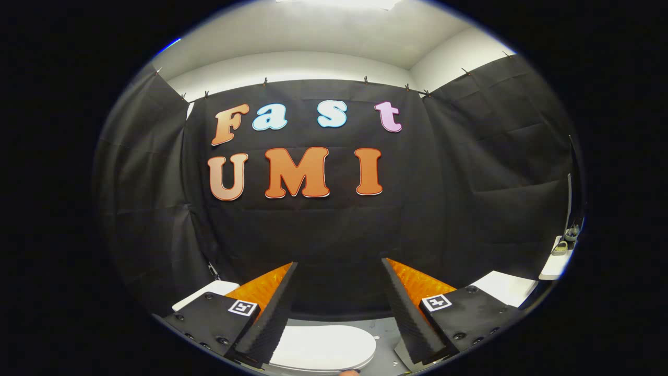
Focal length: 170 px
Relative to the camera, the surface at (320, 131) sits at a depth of 104.7 cm.
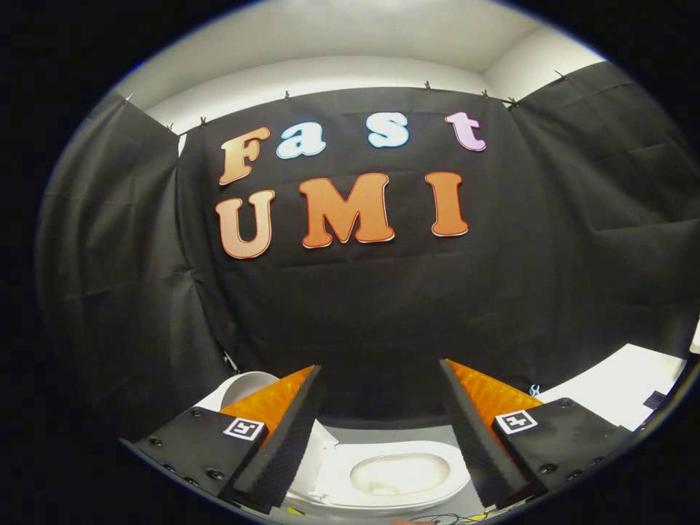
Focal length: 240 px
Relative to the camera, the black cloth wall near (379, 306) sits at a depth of 98.6 cm.
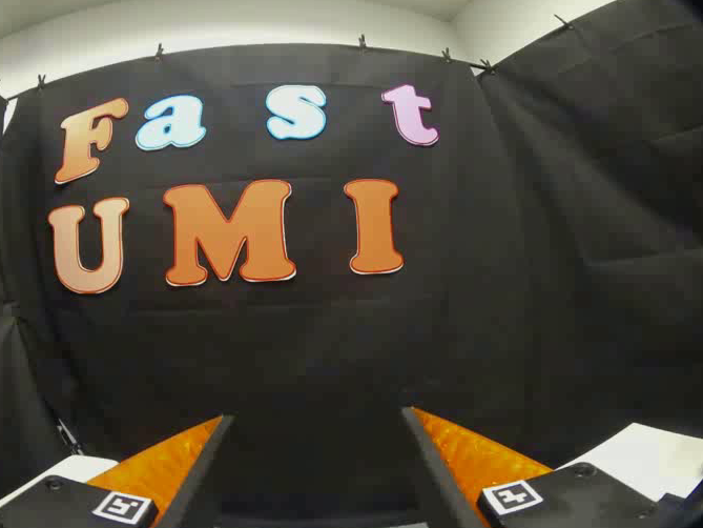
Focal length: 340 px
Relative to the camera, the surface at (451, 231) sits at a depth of 112.4 cm.
